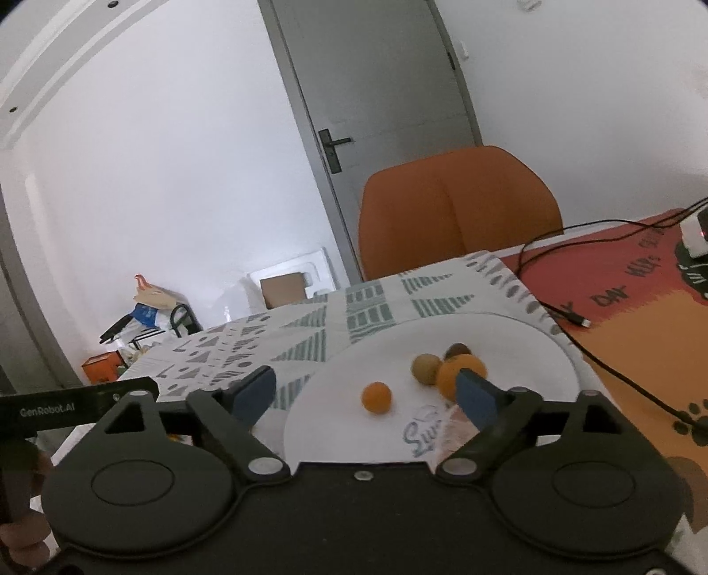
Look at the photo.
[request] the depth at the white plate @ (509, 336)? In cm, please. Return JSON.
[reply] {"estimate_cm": 24.5}
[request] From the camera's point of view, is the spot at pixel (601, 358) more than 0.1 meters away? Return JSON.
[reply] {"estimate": true}
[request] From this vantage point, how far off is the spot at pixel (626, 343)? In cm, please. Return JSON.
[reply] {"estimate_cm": 22.6}
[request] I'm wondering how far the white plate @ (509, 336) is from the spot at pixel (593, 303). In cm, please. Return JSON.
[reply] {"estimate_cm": 14.4}
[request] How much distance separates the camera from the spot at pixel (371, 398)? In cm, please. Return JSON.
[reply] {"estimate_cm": 24.6}
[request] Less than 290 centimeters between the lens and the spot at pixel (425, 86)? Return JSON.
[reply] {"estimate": true}
